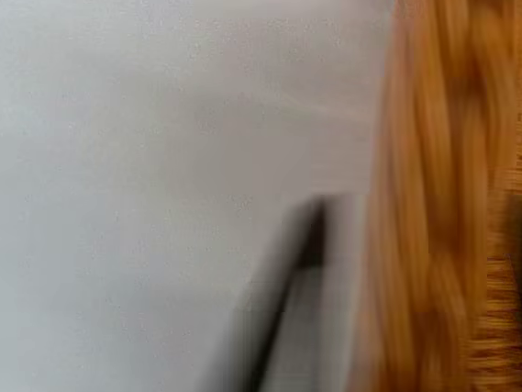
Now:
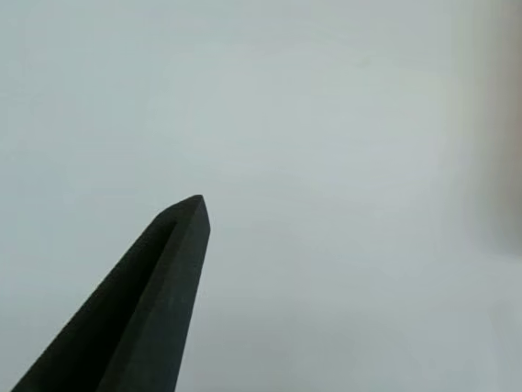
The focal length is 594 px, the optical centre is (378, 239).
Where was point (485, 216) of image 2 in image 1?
out of view
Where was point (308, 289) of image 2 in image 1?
out of view
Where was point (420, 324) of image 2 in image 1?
out of view
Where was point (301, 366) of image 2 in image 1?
out of view
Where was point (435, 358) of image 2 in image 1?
out of view
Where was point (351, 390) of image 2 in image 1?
out of view
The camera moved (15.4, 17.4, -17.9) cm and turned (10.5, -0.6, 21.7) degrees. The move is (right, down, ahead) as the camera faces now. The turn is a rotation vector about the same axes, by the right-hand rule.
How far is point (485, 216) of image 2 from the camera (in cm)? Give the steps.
In image 1: out of view, so can't triangulate
Depth by eye ≈ 40.0 cm
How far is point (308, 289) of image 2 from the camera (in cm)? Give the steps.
In image 1: out of view, so can't triangulate
Depth by eye ≈ 37.3 cm
